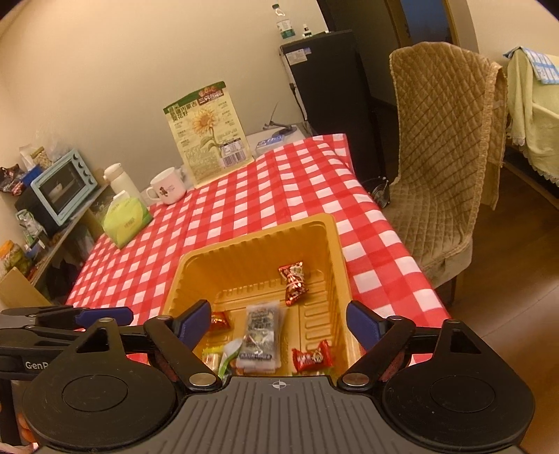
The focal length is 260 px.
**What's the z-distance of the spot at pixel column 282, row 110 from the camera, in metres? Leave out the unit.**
1.244

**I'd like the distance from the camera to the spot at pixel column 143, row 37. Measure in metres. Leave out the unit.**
0.890

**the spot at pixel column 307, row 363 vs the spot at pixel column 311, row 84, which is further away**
spot at pixel column 311, row 84

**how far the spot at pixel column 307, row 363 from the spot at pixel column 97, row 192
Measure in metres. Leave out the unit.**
1.564

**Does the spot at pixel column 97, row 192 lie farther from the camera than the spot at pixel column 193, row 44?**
Yes.

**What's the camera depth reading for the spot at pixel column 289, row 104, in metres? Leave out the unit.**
1.225

